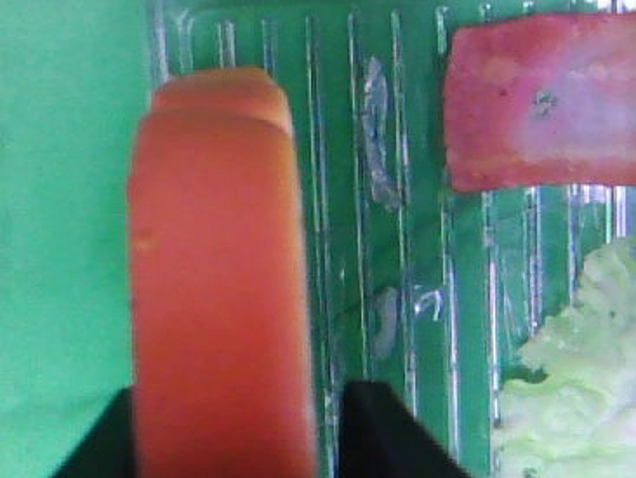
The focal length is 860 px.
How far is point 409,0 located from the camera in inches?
8.56

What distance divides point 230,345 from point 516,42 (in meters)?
0.16

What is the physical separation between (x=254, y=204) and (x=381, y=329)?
14.6 cm

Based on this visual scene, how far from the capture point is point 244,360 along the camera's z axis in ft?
0.29

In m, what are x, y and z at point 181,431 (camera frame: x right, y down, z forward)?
(-0.014, 0.020, 0.087)

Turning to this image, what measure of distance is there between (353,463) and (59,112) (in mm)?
138

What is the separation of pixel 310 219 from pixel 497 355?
6.3 cm

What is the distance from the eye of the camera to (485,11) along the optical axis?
22.1 cm

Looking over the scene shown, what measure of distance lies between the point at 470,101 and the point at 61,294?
0.12 metres

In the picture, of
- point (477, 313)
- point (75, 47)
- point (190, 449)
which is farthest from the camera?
point (477, 313)

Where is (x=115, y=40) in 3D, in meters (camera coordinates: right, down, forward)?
(-0.050, -0.049, 0.210)

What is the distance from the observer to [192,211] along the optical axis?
88mm

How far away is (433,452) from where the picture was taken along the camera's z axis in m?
0.10

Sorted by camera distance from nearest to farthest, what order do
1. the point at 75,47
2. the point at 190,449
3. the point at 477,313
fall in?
1. the point at 190,449
2. the point at 75,47
3. the point at 477,313

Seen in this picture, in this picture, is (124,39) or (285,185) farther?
(124,39)

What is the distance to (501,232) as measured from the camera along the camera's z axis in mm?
231

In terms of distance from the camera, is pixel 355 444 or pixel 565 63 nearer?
pixel 355 444

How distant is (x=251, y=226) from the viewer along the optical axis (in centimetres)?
8.9

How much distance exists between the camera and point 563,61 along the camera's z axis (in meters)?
0.22

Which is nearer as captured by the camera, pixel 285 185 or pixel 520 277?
pixel 285 185

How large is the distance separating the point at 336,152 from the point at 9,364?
102 mm

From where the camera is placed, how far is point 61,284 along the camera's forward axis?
0.715 feet

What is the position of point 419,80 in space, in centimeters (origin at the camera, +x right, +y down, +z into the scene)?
(2.6, -4.0, 22.2)
